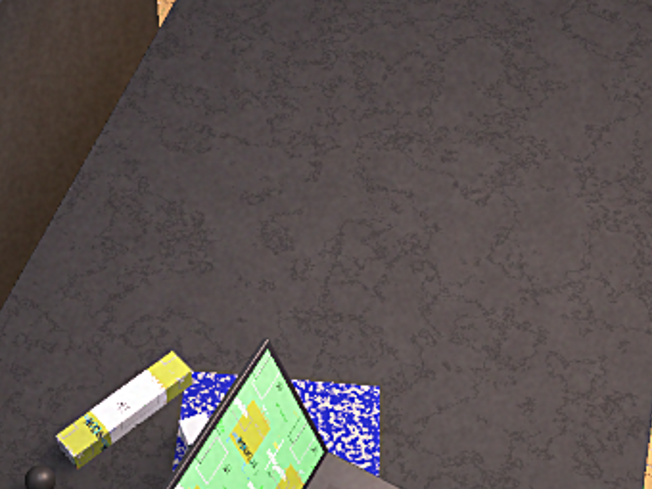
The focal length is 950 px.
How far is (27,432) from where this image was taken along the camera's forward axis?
120.2 centimetres

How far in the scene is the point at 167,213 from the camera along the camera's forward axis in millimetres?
1454

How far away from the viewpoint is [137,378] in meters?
1.224

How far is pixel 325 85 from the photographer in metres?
1.646

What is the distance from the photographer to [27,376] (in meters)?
1.255

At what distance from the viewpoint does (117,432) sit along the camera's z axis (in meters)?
1.193
